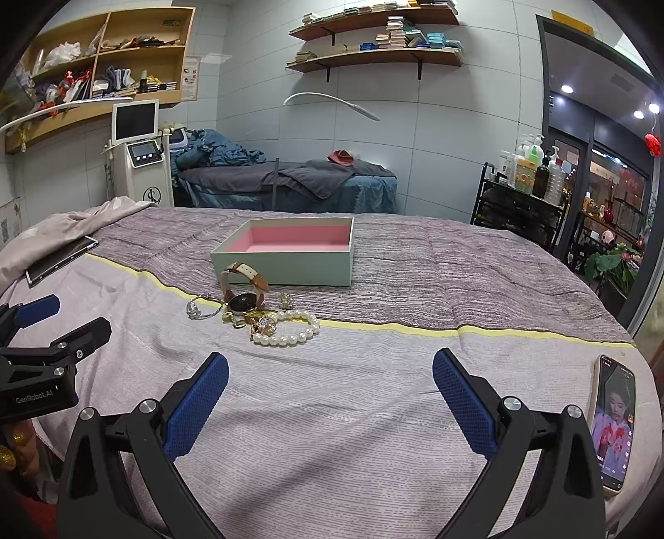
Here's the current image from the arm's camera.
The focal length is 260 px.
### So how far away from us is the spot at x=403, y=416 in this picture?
15.5 cm

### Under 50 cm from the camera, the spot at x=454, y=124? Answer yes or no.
No

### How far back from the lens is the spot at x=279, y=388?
19.1 cm

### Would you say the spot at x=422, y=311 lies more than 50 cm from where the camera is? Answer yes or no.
No

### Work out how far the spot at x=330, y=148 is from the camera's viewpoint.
167.1 cm

